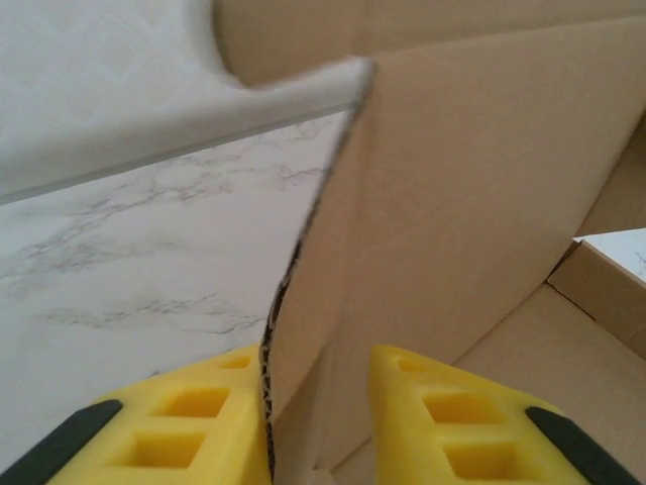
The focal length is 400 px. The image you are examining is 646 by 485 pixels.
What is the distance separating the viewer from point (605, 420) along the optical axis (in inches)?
10.24

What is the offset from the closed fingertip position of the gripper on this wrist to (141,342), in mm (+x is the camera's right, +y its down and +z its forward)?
(-112, 33, 148)

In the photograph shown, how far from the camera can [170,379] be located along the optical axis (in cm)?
7.2

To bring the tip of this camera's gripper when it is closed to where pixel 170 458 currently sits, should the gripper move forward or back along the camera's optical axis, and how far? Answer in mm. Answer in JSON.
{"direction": "back", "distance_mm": 35}

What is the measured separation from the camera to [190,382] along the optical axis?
71mm

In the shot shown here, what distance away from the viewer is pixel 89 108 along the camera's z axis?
0.322 metres

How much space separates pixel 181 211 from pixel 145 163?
2.97 inches

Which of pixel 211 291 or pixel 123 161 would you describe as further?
pixel 123 161

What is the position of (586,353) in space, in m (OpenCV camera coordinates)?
(0.198, 0.084, 0.292)

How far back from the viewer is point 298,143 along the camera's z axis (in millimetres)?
426

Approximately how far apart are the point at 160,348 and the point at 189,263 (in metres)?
0.069

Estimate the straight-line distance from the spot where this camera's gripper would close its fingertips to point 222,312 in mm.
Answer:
187

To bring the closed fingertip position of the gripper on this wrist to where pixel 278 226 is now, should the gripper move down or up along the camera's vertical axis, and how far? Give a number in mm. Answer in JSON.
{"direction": "up", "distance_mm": 41}

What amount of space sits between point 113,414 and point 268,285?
23.0 cm

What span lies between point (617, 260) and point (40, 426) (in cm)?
49.0

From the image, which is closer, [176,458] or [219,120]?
[176,458]

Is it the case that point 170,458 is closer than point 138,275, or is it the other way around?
point 170,458

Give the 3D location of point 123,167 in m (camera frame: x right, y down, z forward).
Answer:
(-0.178, -0.066, 0.353)

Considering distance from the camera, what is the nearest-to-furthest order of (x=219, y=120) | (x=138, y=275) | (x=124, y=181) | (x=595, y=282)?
1. (x=138, y=275)
2. (x=595, y=282)
3. (x=124, y=181)
4. (x=219, y=120)

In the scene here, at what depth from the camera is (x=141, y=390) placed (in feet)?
0.226

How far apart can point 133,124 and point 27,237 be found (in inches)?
5.36

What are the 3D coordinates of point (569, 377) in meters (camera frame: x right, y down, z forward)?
(0.176, 0.097, 0.277)

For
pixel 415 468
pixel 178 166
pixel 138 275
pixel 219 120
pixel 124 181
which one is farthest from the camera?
pixel 219 120

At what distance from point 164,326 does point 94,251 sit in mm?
84

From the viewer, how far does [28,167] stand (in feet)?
1.046

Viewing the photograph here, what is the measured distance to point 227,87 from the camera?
399 millimetres

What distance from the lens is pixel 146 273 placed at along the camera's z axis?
278 mm
